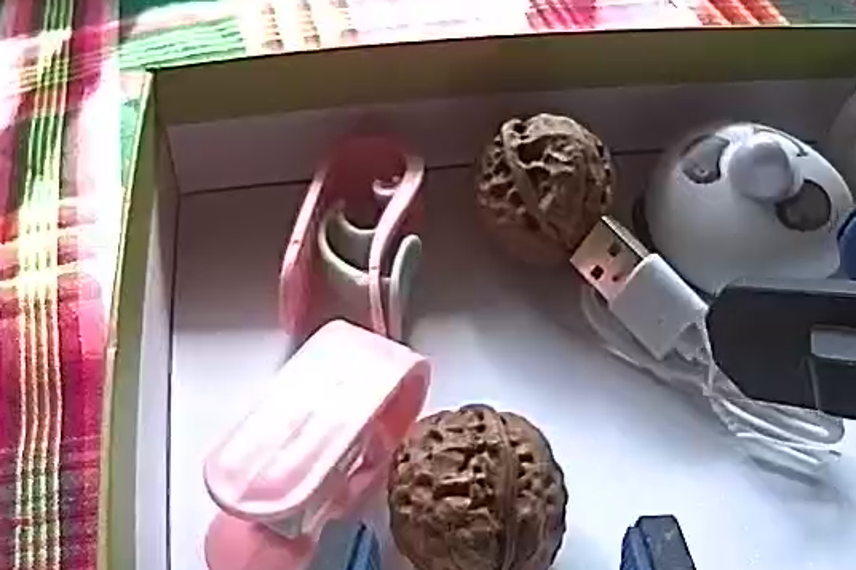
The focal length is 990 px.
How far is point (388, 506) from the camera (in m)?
0.15
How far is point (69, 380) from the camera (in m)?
0.18
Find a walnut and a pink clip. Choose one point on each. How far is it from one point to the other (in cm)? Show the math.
Walnut: at (478, 498), depth ≈ 13.9 cm
Pink clip: at (309, 433), depth ≈ 14.3 cm
Offset across the image ≈ 2.7 cm
Depth offset = 14.3 − 13.9 = 0.4 cm
Total distance = √(offset across the image² + depth offset²) = √(2.7² + 0.4²) = 2.7 cm
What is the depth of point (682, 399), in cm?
18.2
